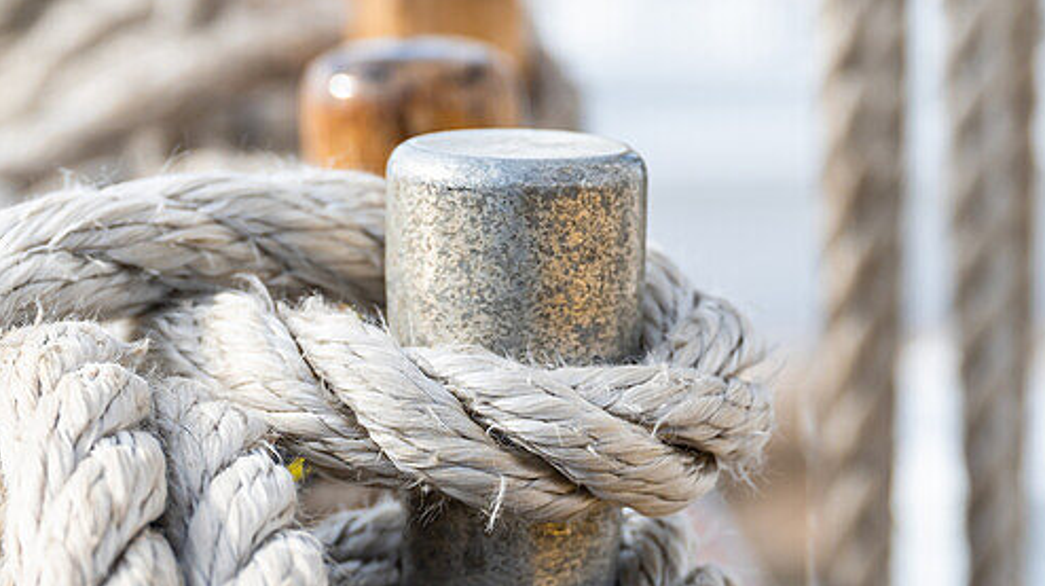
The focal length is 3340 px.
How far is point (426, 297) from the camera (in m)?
0.403
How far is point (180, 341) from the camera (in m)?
0.425
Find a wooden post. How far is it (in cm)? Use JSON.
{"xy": [400, 98], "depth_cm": 51.8}
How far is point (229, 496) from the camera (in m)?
0.386
